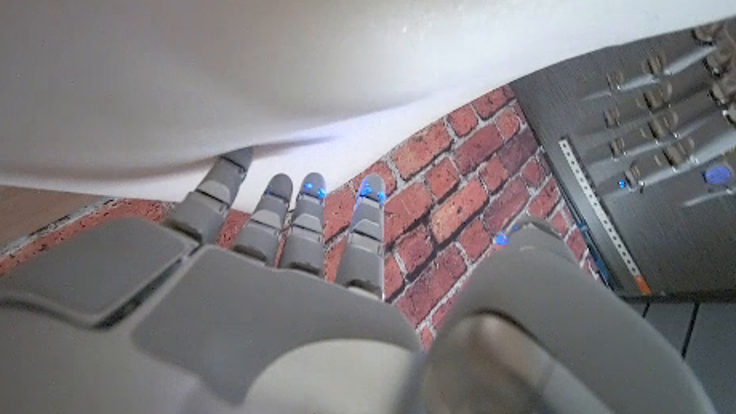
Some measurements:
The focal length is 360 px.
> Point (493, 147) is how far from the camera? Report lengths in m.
Approx. 0.856 m.
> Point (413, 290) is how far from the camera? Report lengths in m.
Approx. 0.652 m.
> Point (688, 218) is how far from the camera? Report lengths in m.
Approx. 1.723 m.
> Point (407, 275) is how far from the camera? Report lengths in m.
Approx. 0.651 m.
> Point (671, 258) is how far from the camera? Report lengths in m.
Approx. 1.882 m.
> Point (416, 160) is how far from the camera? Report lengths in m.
Approx. 0.720 m.
